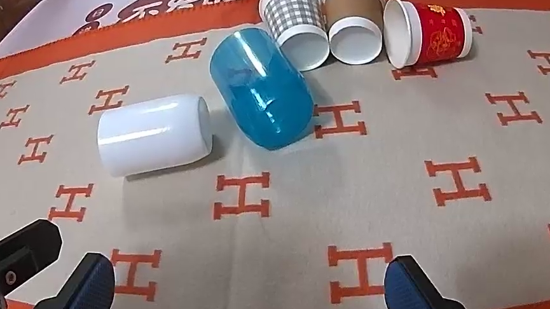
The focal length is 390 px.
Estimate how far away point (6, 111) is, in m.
0.513
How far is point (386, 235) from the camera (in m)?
0.267
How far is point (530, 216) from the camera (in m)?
0.242
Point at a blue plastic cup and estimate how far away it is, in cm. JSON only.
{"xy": [269, 100], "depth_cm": 31.2}
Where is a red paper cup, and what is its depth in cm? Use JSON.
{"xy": [421, 34], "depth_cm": 33.0}
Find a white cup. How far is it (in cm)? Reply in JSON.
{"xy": [166, 132], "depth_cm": 31.9}
